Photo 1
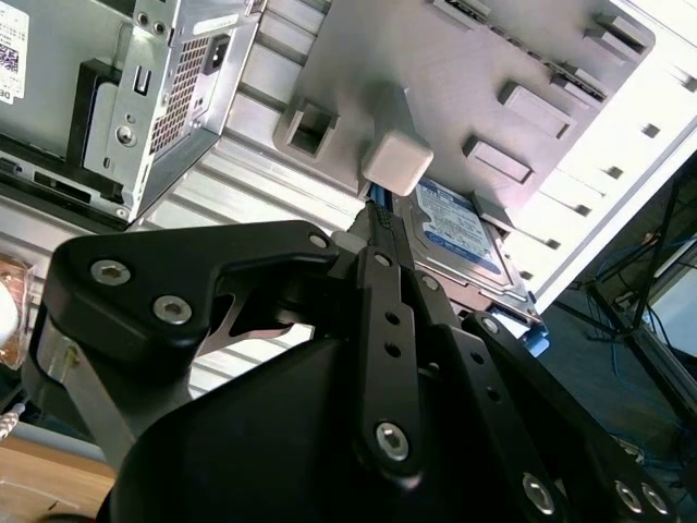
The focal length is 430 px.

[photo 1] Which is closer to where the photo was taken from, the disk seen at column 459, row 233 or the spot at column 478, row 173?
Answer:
The disk seen at column 459, row 233
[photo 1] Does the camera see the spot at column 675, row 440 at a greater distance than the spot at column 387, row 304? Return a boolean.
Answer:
True
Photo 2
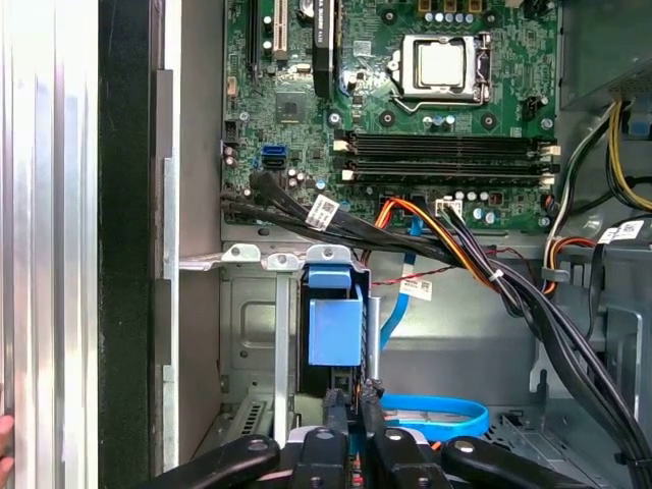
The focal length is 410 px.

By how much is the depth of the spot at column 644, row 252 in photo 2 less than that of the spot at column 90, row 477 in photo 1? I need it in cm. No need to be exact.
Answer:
64 centimetres
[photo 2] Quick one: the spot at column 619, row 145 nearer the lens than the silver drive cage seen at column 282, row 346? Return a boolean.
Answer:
False
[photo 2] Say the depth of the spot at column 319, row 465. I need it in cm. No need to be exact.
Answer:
9 centimetres
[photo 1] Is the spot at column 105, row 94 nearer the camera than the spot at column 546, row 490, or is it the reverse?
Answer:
The spot at column 546, row 490
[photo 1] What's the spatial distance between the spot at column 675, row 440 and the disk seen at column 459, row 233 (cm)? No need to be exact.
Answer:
206 centimetres
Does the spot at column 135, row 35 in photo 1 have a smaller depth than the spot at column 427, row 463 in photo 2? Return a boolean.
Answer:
False
